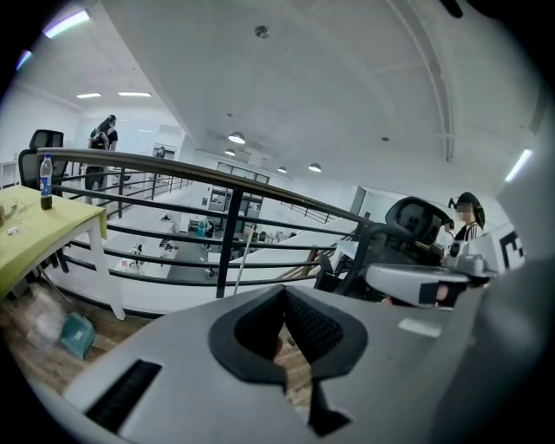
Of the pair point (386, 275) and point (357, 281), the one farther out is point (357, 281).
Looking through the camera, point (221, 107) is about 299.0 centimetres away.
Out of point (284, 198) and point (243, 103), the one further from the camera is point (243, 103).
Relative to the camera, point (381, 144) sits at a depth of 258.5 centimetres.
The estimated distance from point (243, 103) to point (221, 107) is 68.3 centimetres.
